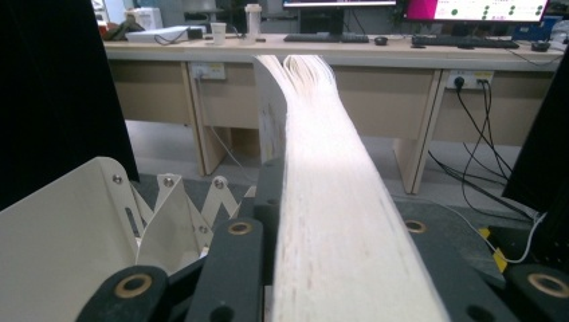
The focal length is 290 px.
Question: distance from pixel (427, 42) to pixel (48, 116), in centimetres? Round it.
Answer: Close to 170 cm.

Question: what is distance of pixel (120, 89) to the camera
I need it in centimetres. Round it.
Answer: Its depth is about 157 cm.

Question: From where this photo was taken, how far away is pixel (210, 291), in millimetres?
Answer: 54 mm.

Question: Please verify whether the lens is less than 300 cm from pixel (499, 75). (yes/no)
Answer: yes

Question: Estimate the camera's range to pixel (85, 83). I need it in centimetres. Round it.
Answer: About 118 cm.

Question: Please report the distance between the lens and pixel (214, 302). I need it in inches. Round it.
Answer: 2 in or so.

